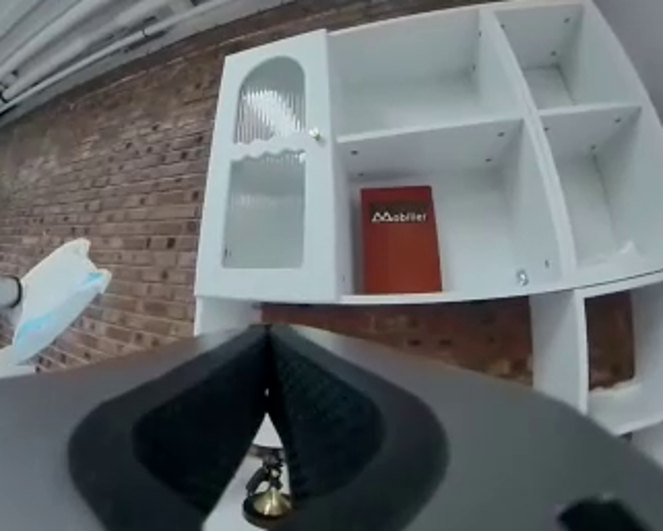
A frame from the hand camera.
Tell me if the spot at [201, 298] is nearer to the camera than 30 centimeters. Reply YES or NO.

NO

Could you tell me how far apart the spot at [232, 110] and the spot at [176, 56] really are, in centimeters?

104.4 centimeters

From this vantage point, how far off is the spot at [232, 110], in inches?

26.8 inches

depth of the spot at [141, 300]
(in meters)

1.065 meters

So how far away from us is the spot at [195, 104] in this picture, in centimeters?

114.2 centimeters

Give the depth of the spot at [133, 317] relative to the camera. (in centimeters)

106.2 centimeters

